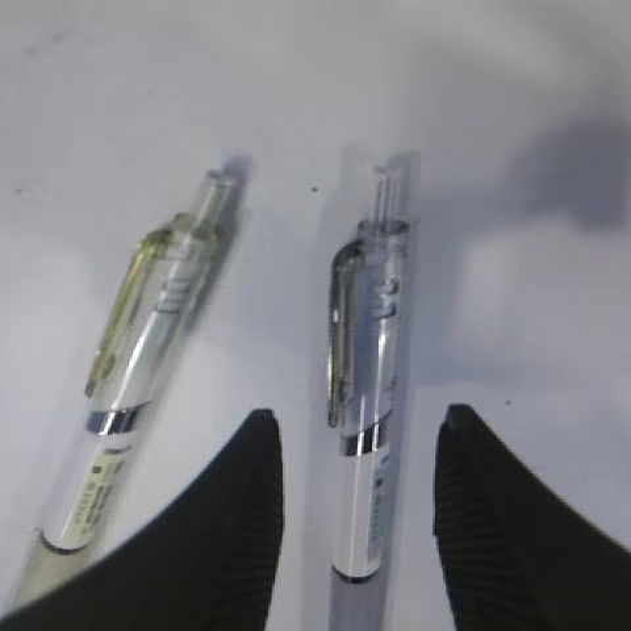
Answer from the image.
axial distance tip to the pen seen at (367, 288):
2.2 cm.
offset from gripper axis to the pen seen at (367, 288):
0.3 cm right, then 1.8 cm up.
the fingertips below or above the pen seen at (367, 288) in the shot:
Below.
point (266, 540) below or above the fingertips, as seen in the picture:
Below.
